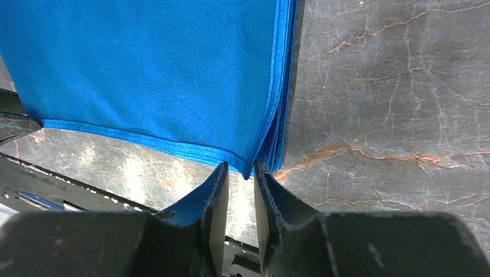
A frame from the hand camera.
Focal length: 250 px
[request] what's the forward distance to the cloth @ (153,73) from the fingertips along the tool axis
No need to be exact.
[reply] 6 cm.
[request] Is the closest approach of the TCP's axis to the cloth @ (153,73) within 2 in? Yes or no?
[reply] No.
